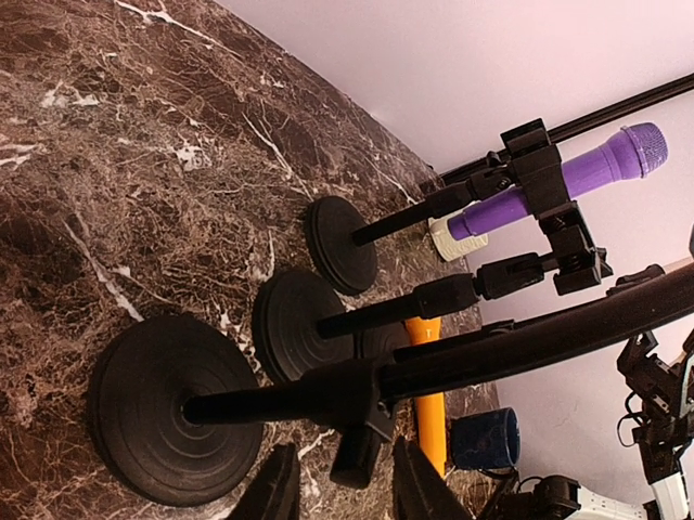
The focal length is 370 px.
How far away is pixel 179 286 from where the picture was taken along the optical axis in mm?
227

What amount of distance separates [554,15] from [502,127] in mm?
325

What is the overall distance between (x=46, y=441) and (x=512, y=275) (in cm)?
26.9

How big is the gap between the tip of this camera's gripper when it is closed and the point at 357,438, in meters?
0.007

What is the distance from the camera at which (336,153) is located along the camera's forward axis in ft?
1.528

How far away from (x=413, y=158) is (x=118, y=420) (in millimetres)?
702

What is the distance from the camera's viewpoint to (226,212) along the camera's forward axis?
0.919 feet

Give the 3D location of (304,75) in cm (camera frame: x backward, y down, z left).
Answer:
(-46.5, -25.5, 4.6)

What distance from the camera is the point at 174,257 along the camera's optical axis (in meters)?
0.230

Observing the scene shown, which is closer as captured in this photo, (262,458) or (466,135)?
(262,458)

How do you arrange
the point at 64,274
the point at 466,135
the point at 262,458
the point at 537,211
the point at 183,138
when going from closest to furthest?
1. the point at 64,274
2. the point at 262,458
3. the point at 183,138
4. the point at 537,211
5. the point at 466,135

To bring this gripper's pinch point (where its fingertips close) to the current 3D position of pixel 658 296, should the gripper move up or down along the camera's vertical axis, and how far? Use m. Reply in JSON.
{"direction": "up", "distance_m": 0.045}

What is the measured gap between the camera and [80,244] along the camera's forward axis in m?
0.177

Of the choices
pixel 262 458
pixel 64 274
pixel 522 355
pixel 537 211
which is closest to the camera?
pixel 522 355

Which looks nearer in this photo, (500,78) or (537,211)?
(537,211)

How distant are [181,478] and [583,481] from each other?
0.888 meters

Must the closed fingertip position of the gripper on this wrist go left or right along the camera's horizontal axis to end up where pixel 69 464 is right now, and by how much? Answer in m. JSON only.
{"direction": "left", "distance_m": 0.136}

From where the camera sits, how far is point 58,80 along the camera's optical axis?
18.1 centimetres

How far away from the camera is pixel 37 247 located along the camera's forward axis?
155mm

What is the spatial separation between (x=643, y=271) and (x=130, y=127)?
447mm

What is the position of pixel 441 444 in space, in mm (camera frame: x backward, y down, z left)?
(-387, 214, -121)

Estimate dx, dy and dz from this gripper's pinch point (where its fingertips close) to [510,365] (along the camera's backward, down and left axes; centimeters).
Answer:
(0.4, -2.6, -4.3)

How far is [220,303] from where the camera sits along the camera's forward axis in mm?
250

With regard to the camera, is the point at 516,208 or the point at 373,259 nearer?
the point at 516,208

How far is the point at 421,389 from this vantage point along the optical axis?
0.340 feet

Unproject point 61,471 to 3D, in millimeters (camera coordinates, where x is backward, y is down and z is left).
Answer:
(-127, 104, 136)

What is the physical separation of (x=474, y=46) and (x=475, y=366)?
0.603 m
